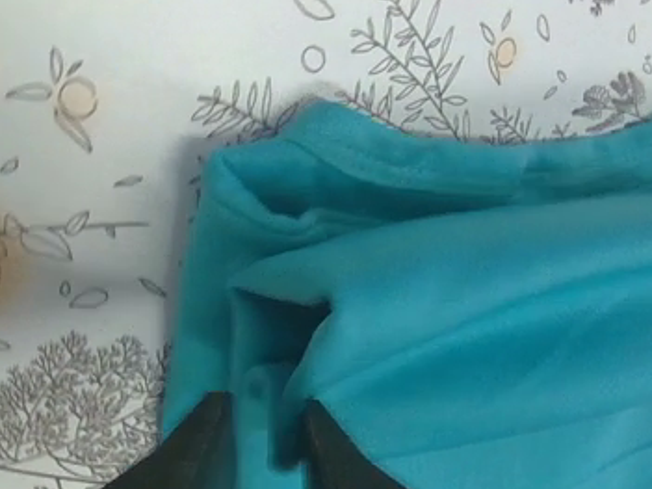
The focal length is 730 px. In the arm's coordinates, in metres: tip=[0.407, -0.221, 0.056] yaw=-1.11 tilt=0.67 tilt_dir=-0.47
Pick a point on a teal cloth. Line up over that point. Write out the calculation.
Teal cloth: pixel (539, 326)
Going straight down, the gripper lands at: (187, 341)
Error right in the image ≈ 0.082 m
Error up in the image ≈ -0.003 m
Image right, in the arm's axes = (cos(yaw), sin(yaw)) = (cos(-1.11), sin(-1.11)) = (0.445, -0.896)
Image up, in the arm's axes = (-sin(yaw), cos(yaw)) = (0.896, 0.445)
Move = error right * image right + error up * image up = 0.082 * (0.445, -0.896) + (-0.003) * (0.896, 0.445) = (0.034, -0.075) m
Target = tip + move = (0.407, -0.221) + (0.034, -0.075) = (0.441, -0.296) m
Distance to move = sqrt(0.034^2 + (-0.075)^2) = 0.082 m
Already lined up (within 0.02 m)? 0.082 >= 0.02, so no
